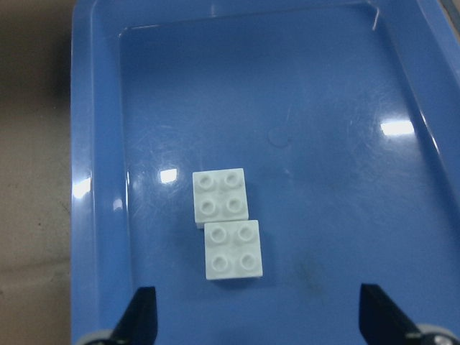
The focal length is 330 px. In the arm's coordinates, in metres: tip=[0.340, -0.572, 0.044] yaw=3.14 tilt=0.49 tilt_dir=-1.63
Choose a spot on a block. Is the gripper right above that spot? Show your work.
Block: pixel (232, 242)
Going straight down, the gripper lands at: (250, 298)
Offset right in the image: about -0.011 m
Offset up in the image: about 0.030 m
Image right, in the arm's axes = (cos(yaw), sin(yaw)) = (cos(3.14), sin(3.14)) = (-1.000, 0.002)
Image up, in the arm's axes = (-sin(yaw), cos(yaw)) = (-0.002, -1.000)
Move = offset right * image right + offset up * image up = -0.011 * (-1.000, 0.002) + 0.030 * (-0.002, -1.000) = (0.011, -0.030) m
New position = tip + move = (0.340, -0.572) + (0.011, -0.030) = (0.351, -0.602) m
Distance to move = sqrt(0.011^2 + (-0.030)^2) = 0.032 m
Lined up (within 0.02 m)? 0.032 >= 0.02, so no
